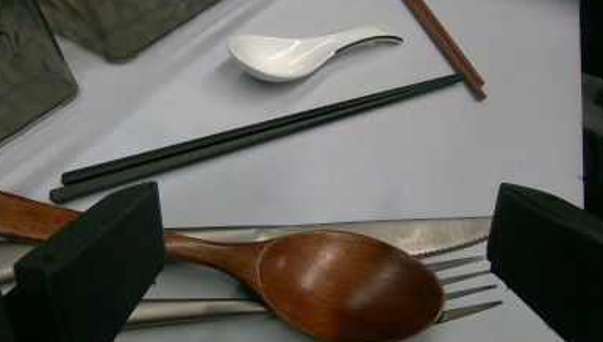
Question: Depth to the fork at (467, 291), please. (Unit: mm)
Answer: Roughly 141 mm.

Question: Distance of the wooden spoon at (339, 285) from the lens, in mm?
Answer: Roughly 123 mm.

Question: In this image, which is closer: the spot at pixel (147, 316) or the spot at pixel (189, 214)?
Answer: The spot at pixel (147, 316).

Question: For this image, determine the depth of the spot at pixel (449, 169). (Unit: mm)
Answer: Roughly 182 mm.

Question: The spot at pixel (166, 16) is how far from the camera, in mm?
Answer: Roughly 210 mm.

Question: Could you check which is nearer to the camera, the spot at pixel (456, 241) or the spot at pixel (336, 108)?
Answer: The spot at pixel (456, 241).

